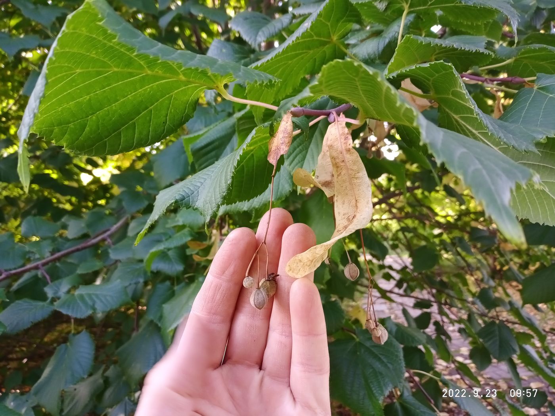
viewer distance to the surface at (207, 144) (metres):
0.399
distance camera to the surface at (256, 163) (metres):
0.273
Euclidean the thin stem located at (370, 281)–the tree branch located at (494, 79) (metres):
0.157
